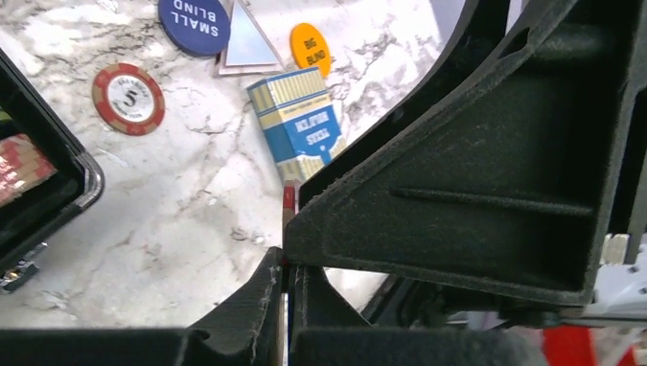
How far away does the spot at column 569, row 40 sit from the point where this was shot? Report lengths in centimeters. Number only.
=> 10
Where along the depth axis is the spot at column 514, row 33, counting from the camera? Report lengths in centimeters. Number only.
=> 10
Please report the distance between the lens and the spot at column 178, row 53. Report lengths in centimeters. Number only.
=> 26
Estimate how far from the lens the spot at column 194, row 38 is. Report lengths in centimeters. Number only.
=> 26
Measure the spot at column 569, row 40 to the spot at column 178, row 53, straight line. Report lengths in centimeters. Number only.
=> 22
Farther one, the spot at column 239, row 331 or the spot at column 100, row 108?
=> spot at column 100, row 108
does the spot at column 450, row 141 exceed 20 centimeters in distance from the camera
Write 1 for yes and 0 for no.
=> 0
